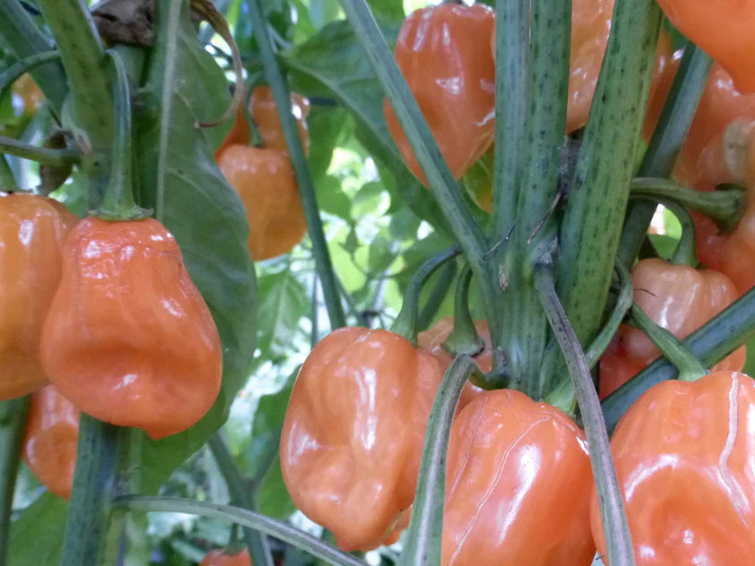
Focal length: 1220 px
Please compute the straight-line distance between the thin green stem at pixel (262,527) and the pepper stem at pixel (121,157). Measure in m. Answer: 0.076 meters
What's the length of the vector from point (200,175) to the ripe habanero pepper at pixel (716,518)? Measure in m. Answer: 0.138 meters
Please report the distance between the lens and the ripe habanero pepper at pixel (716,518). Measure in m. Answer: 0.195 meters
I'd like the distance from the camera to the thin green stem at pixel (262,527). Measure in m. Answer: 0.226 meters
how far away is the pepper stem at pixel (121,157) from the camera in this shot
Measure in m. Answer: 0.236 meters
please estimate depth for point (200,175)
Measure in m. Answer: 0.268 meters
